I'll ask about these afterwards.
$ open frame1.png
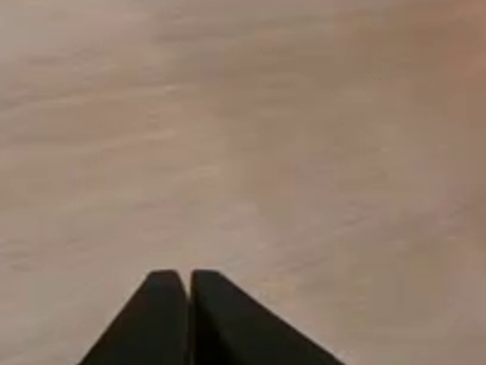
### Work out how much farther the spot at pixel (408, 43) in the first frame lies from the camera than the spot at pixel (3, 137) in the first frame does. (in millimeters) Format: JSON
{"result_mm": 34}

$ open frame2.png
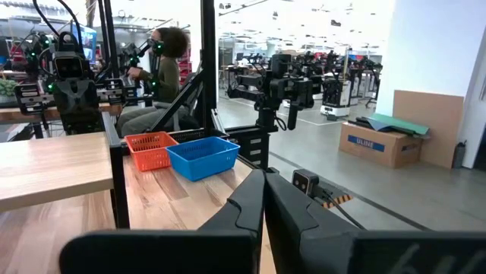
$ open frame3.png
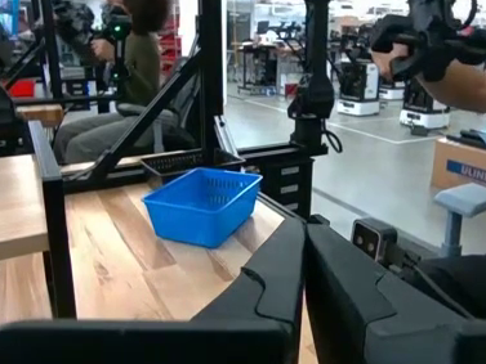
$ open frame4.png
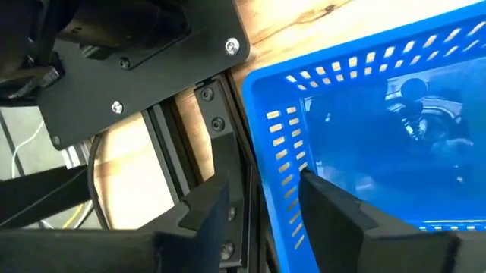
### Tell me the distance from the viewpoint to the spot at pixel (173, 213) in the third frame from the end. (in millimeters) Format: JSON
{"result_mm": 444}

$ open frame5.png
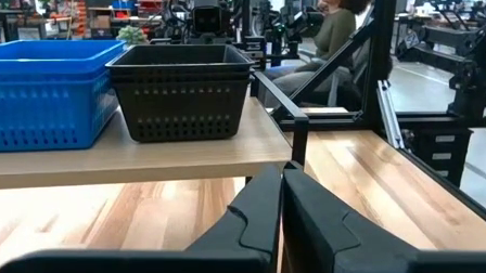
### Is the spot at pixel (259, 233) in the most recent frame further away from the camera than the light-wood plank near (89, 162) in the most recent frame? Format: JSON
{"result": false}

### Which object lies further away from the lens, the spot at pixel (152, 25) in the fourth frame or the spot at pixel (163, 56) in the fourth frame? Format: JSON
{"result": "spot at pixel (163, 56) in the fourth frame"}

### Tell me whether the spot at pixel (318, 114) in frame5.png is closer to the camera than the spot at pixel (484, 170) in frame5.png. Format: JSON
{"result": true}

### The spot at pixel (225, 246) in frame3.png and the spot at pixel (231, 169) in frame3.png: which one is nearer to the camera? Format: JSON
{"result": "spot at pixel (225, 246) in frame3.png"}

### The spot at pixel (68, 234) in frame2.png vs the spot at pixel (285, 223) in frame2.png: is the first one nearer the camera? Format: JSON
{"result": false}

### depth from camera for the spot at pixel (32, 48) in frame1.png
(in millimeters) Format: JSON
{"result_mm": 169}

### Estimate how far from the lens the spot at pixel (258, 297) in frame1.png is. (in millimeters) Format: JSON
{"result_mm": 169}

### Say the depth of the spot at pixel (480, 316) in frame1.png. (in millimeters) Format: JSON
{"result_mm": 180}

